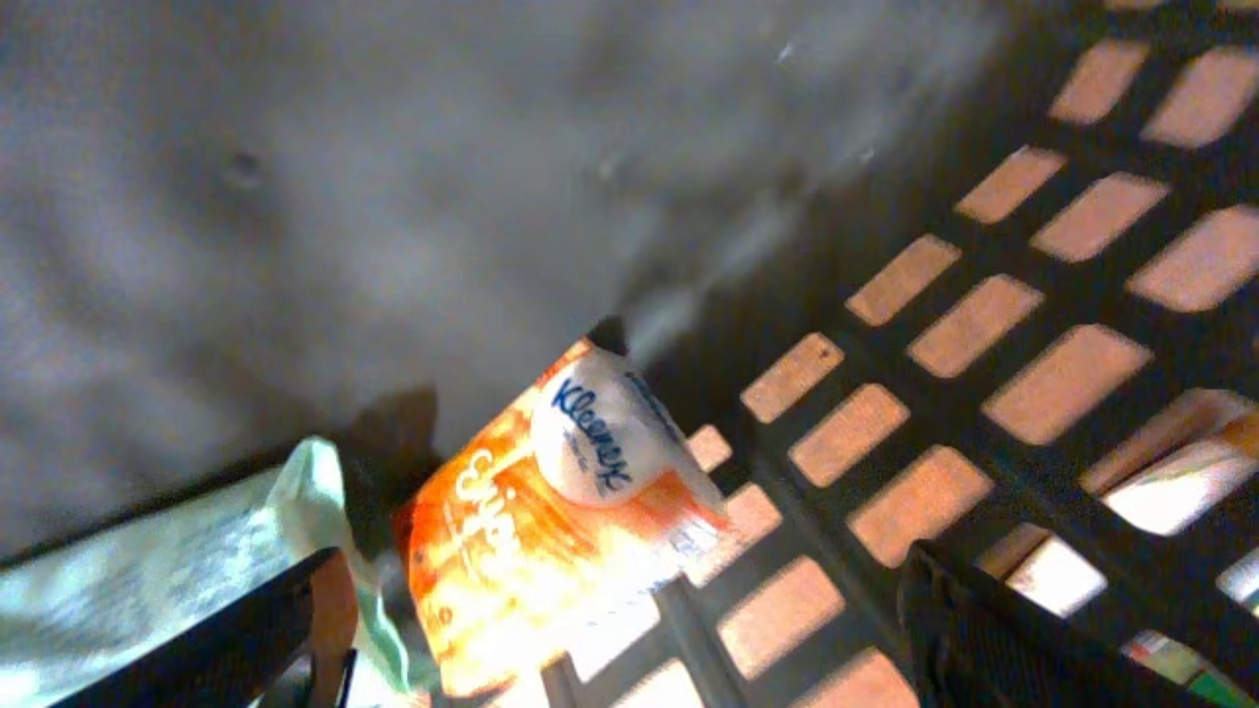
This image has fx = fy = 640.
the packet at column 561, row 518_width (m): 0.053
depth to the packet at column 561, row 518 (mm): 142
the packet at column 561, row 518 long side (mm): 75
